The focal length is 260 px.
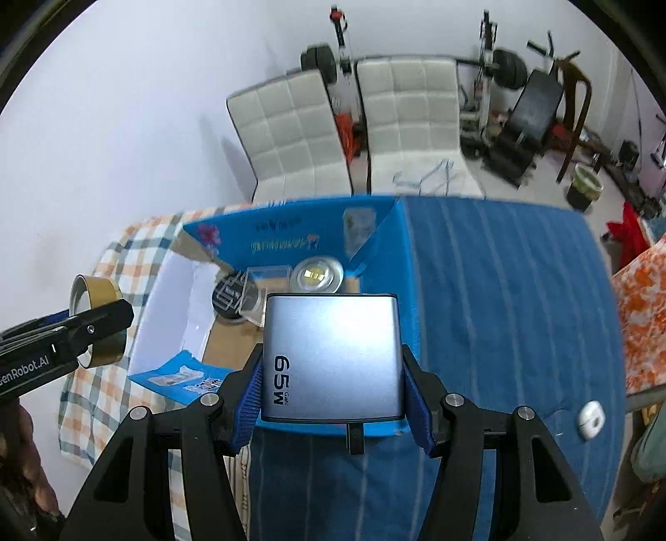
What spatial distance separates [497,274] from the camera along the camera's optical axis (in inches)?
12.44

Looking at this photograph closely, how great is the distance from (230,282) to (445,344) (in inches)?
12.49

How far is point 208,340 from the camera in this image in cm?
36.0

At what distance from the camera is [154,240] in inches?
20.00

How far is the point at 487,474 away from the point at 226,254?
47.0cm

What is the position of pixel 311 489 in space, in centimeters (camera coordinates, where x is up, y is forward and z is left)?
(-25.4, 23.8, 2.4)

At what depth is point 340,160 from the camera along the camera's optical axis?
0.974 metres

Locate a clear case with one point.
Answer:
(259, 291)

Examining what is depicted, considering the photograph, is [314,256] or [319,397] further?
[314,256]

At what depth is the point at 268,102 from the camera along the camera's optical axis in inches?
30.21

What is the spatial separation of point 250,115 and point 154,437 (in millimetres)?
1052

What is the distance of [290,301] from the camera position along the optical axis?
0.341 feet

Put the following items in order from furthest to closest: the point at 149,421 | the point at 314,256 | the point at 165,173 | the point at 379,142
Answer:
the point at 379,142 > the point at 165,173 > the point at 314,256 > the point at 149,421

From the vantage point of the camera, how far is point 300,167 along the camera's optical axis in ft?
3.281

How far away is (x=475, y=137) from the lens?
4.759 feet

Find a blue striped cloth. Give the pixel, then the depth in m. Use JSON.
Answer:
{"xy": [500, 311], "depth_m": 0.292}

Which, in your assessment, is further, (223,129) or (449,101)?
(223,129)

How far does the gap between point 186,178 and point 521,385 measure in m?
1.114

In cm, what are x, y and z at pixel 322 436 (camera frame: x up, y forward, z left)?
(-18.7, 27.0, 0.9)
